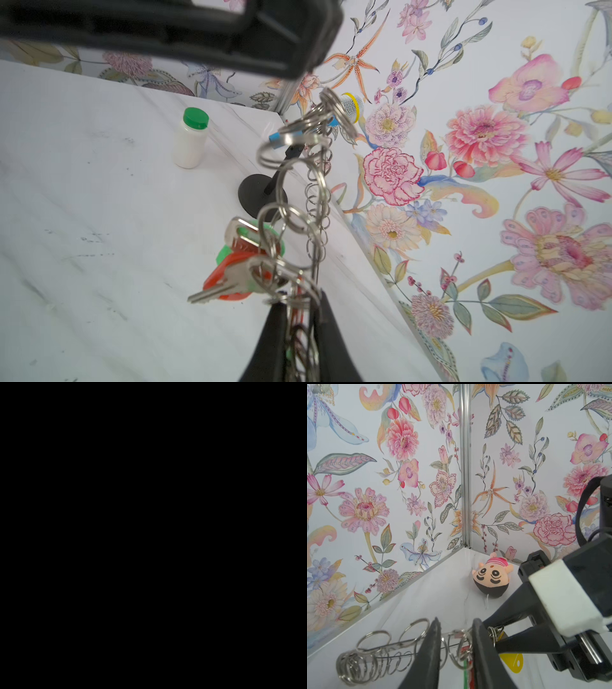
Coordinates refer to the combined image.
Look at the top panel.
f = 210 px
### Along its longest axis, how long is the bottle at pixel [190, 142]? Answer in cm. Leave out the unit.
11.4

